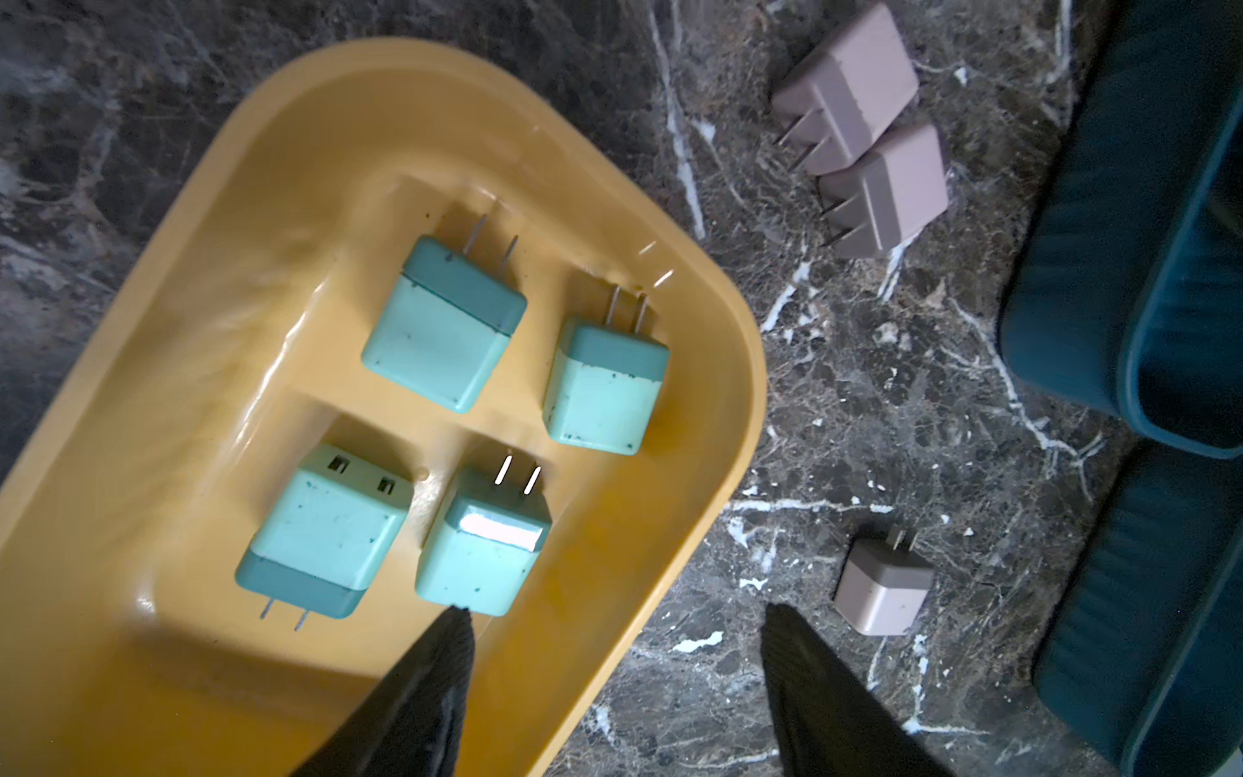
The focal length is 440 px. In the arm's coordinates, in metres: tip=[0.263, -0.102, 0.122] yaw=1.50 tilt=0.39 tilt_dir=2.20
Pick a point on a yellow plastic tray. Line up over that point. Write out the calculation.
Yellow plastic tray: pixel (390, 138)
Spot straight below the gripper: (542, 448)
Gap right in the picture ≈ -0.046 m
Gap up in the picture ≈ 0.109 m
Picture right, in the arm's axes = (cos(yaw), sin(yaw)) = (cos(1.50), sin(1.50)) = (0.071, 0.997)
Picture up, in the arm's axes = (-sin(yaw), cos(yaw)) = (-0.997, 0.071)
Move = gap right · picture right + gap up · picture up = -0.046 · (0.071, 0.997) + 0.109 · (-0.997, 0.071) = (-0.112, -0.038) m
Goal = tip + move = (0.263, -0.102) + (-0.112, -0.038) = (0.151, -0.140) m
Distance to move = √((-0.112)² + (-0.038)²) = 0.118 m
Already lined up (within 0.02 m)? 0.118 ≥ 0.02, so no
